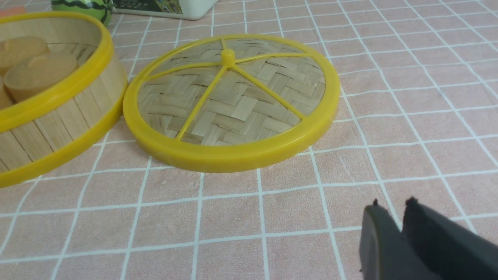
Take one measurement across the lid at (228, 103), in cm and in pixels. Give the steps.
True size ≈ 21.3 cm
Edges: (124, 110), (339, 96)
Apparent size = √((339 - 124)² + (110 - 96)²) = 215 px
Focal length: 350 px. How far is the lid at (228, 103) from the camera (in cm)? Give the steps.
Distance = focal length × true size / apparent size = 350 × 21.3 / 215 = 34.7 cm
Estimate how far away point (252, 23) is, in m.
0.51
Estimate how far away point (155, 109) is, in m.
0.34
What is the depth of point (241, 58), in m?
0.38
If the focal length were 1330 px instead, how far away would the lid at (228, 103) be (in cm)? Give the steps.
Distance = focal length × true size / apparent size = 1330 × 21.3 / 215 = 131.8 cm
